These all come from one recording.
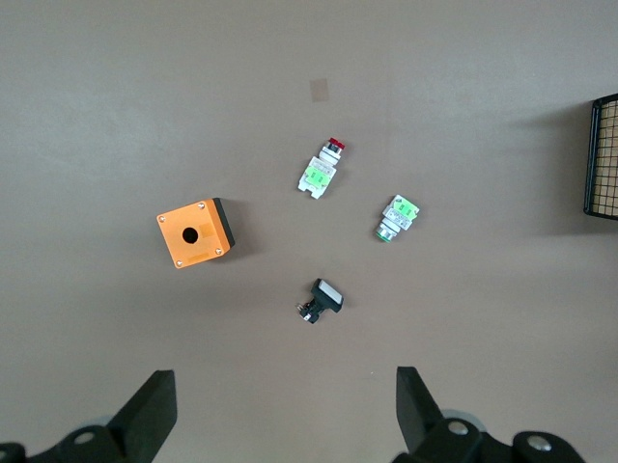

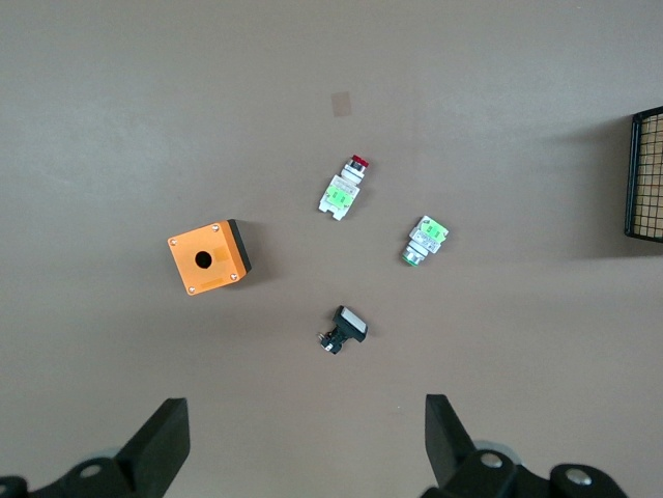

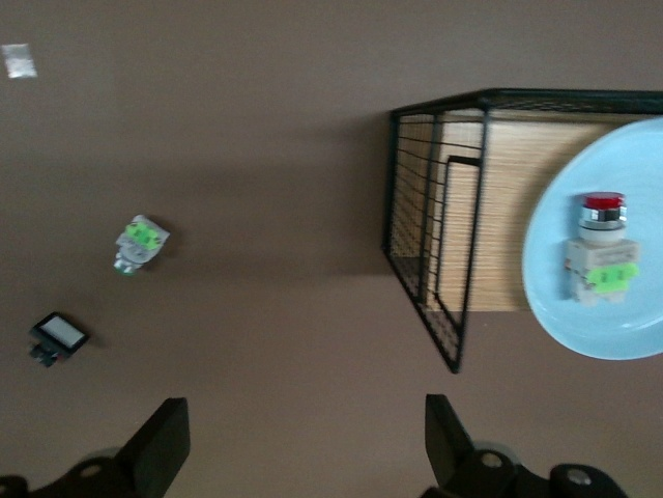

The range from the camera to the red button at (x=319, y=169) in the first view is 50.9 centimetres.
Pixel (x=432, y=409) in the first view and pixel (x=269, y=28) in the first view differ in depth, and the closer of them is pixel (x=432, y=409) in the first view.
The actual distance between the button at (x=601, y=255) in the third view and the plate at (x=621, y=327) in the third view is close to 8.5 centimetres.
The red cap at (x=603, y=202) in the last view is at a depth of 29.0 centimetres.
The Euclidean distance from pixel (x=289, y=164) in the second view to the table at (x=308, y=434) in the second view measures 39.8 centimetres.
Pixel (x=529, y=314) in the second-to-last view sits 55.5 centimetres from the camera.
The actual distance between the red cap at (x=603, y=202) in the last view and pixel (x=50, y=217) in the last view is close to 53.0 centimetres.
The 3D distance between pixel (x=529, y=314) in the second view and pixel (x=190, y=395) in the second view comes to 50.6 centimetres.
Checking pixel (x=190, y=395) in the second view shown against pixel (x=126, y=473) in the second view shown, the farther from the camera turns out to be pixel (x=190, y=395) in the second view shown.
